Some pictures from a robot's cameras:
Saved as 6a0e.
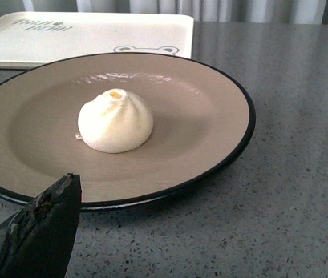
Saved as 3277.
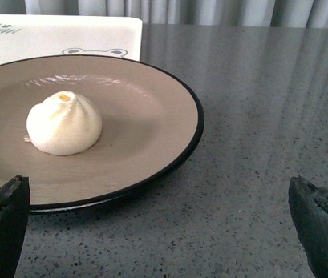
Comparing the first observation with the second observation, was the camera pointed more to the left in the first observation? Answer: Yes
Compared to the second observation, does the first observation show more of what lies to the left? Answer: Yes
